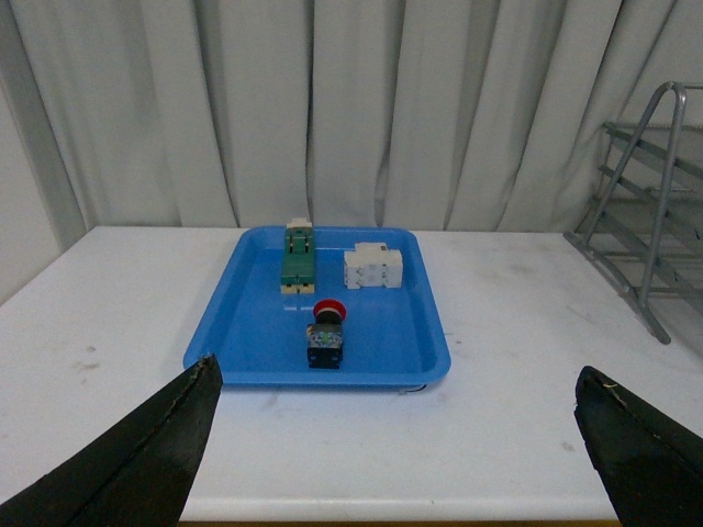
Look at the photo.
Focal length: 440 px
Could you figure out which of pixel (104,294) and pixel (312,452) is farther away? pixel (104,294)
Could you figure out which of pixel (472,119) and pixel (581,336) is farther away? pixel (472,119)
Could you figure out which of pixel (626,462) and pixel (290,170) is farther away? pixel (290,170)
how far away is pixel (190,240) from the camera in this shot 0.716 m
